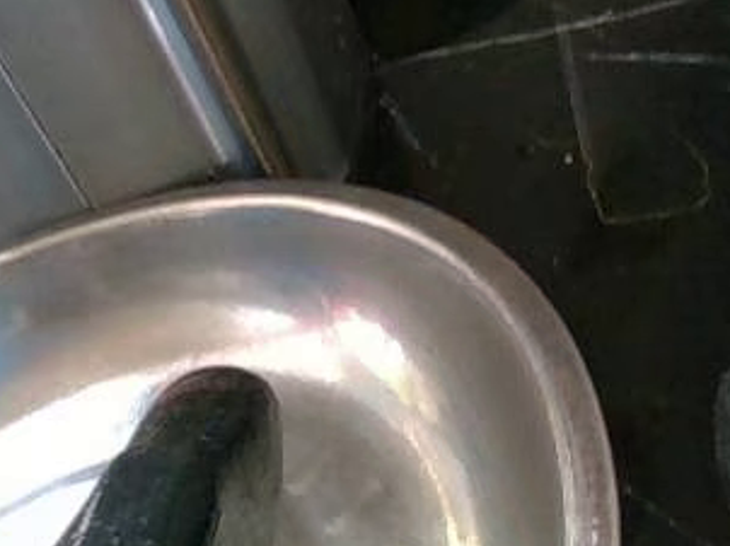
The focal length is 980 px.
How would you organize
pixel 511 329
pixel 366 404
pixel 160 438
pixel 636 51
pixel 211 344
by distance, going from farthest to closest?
pixel 636 51, pixel 211 344, pixel 366 404, pixel 511 329, pixel 160 438

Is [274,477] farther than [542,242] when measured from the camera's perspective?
No

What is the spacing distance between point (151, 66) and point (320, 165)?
0.152 feet

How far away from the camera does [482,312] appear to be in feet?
0.483

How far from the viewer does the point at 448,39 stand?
1.030 ft

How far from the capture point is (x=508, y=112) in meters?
0.263

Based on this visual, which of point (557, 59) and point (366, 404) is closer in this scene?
point (366, 404)

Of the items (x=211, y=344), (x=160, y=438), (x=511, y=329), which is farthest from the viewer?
(x=211, y=344)

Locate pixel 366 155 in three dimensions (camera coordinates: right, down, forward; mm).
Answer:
(0, -31, 258)

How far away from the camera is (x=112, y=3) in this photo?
0.206 m

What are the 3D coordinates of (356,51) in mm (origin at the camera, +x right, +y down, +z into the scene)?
(-2, -64, 287)

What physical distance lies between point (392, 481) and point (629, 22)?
0.177 metres

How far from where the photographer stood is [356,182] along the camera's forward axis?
0.247 m

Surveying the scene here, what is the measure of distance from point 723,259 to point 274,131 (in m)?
0.104

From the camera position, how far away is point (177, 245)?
0.211 meters

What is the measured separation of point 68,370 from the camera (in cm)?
21.7

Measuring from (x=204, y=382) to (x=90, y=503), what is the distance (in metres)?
0.021

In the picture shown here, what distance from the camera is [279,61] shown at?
0.225 metres

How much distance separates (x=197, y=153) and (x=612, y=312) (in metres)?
0.101

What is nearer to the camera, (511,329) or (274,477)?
(274,477)

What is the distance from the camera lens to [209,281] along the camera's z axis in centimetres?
20.8

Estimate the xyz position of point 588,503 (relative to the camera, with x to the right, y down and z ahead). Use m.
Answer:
(0.026, 0.027, 0.110)

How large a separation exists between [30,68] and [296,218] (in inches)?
2.76
